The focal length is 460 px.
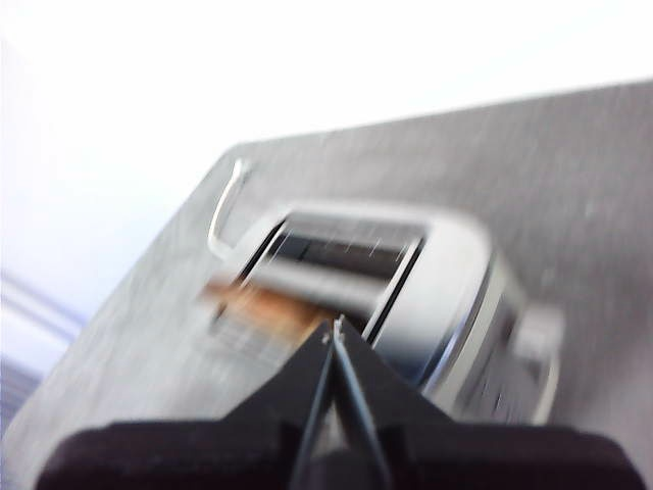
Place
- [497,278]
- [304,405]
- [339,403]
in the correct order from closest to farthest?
[304,405], [339,403], [497,278]

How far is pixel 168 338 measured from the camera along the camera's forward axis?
2.397 feet

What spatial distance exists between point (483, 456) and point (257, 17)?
77.5 cm

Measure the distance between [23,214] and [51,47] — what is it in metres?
0.41

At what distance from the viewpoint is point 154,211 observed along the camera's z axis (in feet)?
4.41

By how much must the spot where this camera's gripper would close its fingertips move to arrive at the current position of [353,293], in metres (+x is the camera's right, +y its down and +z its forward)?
(0.011, 0.003, 0.179)

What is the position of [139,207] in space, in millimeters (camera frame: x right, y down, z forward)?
(-553, -101, 1307)

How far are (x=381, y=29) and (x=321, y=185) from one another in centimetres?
24.9

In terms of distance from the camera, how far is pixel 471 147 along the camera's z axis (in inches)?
23.98

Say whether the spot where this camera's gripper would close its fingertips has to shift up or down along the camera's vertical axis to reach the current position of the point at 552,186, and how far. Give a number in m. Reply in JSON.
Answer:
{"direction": "up", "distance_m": 0.091}

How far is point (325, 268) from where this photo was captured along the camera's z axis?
0.33 metres

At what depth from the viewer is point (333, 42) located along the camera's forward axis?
0.69m

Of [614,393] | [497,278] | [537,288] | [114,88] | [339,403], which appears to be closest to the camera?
[339,403]

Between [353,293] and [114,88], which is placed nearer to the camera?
[353,293]

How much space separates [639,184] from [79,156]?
1.20 metres

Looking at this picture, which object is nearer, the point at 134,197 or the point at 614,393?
the point at 614,393

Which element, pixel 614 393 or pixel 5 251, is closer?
pixel 614 393

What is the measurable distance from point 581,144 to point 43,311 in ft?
4.27

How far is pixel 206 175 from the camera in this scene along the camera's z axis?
106.2cm

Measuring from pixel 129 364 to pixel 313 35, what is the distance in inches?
23.39

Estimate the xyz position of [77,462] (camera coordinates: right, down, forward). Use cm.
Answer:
(-2.9, 2.5, 5.3)

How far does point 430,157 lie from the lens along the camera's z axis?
2.113 ft

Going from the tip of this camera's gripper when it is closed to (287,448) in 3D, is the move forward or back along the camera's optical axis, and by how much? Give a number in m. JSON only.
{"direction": "back", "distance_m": 0.059}

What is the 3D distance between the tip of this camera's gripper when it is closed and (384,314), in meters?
0.16

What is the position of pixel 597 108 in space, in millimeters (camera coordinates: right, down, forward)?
(300, -154, 528)

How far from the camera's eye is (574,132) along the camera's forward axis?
0.53 meters

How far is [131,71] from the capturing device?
40.04 inches
